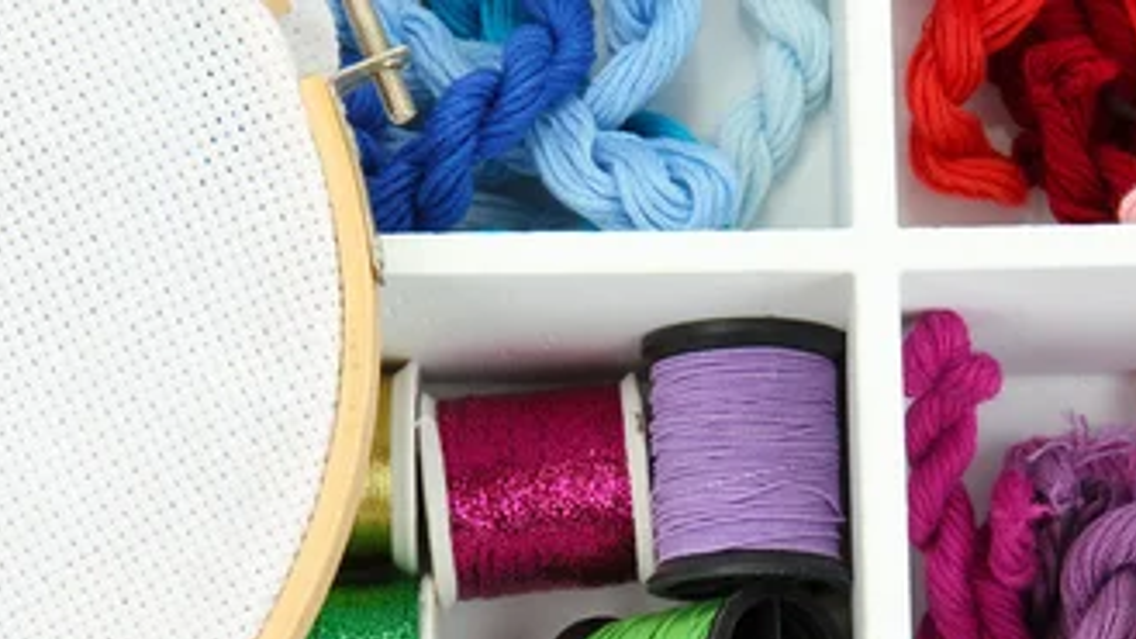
lens-to-purple thread spool at (747,454) distance (m) = 0.52
